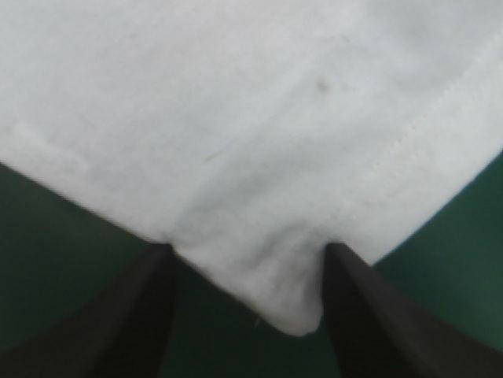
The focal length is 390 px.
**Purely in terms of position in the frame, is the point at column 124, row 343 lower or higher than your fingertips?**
Lower.

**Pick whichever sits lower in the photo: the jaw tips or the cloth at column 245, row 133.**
The jaw tips.

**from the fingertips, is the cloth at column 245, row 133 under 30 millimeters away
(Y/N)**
N.

